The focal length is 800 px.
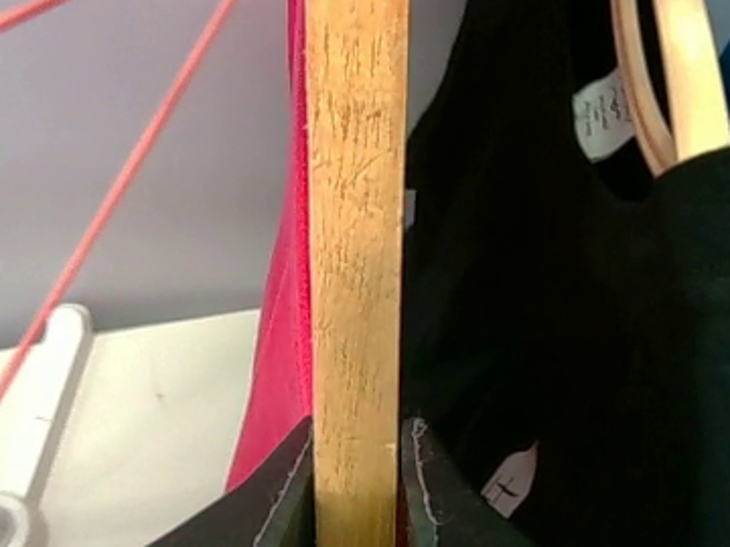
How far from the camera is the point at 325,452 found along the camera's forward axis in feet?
0.318

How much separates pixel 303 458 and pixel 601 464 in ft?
0.382

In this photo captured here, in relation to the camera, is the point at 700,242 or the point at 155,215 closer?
the point at 700,242

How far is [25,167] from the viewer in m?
0.535

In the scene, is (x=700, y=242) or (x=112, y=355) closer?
(x=700, y=242)

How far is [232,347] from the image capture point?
640mm

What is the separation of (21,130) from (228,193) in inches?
5.47

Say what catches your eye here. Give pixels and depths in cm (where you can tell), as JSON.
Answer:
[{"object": "tan wooden hanger", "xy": [355, 157]}, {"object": "black garment", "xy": [562, 258], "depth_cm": 24.8}]

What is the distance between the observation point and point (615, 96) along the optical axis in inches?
9.61

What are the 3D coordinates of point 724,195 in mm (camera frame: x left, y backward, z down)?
(-70, -152, -15)

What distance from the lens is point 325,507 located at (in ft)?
0.324

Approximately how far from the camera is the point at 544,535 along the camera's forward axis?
252mm

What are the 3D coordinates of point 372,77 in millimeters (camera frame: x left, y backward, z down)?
(-1, -84, -20)

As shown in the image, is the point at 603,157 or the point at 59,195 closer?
the point at 603,157

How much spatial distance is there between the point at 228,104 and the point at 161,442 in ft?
0.830

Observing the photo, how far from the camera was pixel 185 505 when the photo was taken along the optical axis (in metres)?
0.561

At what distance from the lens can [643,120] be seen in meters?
0.199

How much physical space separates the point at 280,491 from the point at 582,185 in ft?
0.512
